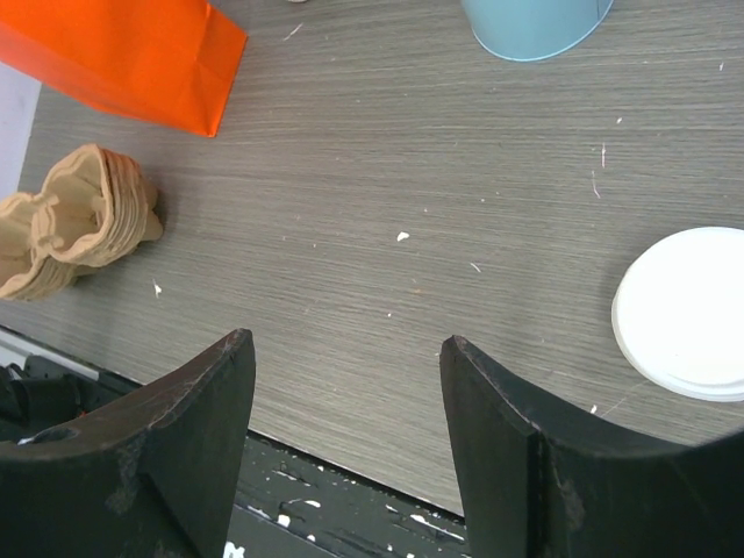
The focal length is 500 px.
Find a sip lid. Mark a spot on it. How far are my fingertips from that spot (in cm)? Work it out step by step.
Where the fingertips would meet: at (346, 346), depth ≈ 14.9 cm
Sip lid: at (720, 314), depth ≈ 26.5 cm
Forward = object depth - fingertip depth = 26.5 - 14.9 = 11.6 cm
Right of the fingertips ≈ 19.6 cm
Down from the fingertips ≈ -0.3 cm
Distance = sqrt(forward^2 + right^2 + down^2) = sqrt(11.6^2 + 19.6^2 + (-0.3)^2) = 22.8 cm
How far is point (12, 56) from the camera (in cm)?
42.8
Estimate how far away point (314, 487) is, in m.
0.412
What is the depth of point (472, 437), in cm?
11.0
